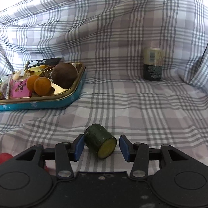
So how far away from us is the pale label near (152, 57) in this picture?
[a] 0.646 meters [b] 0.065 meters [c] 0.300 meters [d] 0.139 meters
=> c
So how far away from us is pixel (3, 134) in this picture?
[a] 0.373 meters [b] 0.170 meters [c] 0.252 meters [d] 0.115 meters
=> b
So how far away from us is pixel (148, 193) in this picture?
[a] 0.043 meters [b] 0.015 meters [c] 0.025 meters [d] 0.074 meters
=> a
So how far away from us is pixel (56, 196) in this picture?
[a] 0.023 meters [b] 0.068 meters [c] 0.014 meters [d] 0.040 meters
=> d
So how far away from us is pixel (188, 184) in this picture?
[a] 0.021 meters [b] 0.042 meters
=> b
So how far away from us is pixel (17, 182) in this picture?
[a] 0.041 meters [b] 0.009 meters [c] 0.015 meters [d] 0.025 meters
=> a
